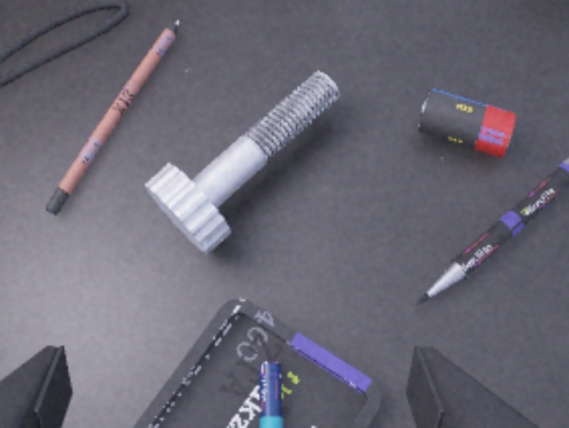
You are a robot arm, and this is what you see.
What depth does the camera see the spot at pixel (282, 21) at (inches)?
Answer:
15.2 inches
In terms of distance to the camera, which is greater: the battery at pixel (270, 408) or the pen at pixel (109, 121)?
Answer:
The pen
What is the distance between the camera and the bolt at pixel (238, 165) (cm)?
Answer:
31.5 centimeters
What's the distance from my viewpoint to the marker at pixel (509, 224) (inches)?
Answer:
12.4 inches
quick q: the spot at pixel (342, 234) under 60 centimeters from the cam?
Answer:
Yes
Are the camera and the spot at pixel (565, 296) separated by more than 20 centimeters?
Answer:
Yes
